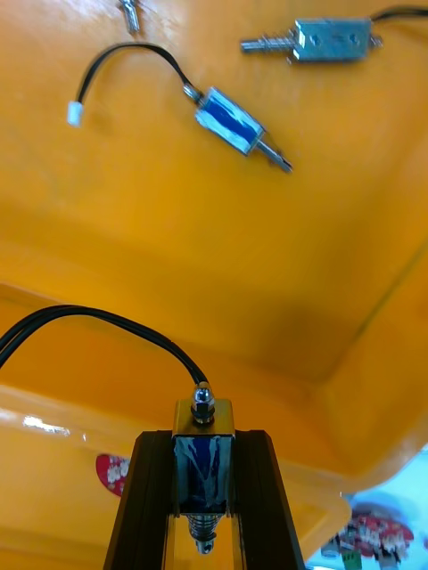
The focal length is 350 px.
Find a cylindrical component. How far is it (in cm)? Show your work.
Location: (262, 44)
Opposite edges: (241, 44), (293, 44)
Span in the image = 293 - 241 = 52 px
Physical span ≈ 2.2 cm
Distance from the camera = focal length * physical span / span in the image = 350 * 2.2 / 52 = 14.8 cm
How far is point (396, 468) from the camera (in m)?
0.184
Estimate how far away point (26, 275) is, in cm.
20.5
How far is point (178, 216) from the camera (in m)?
0.190
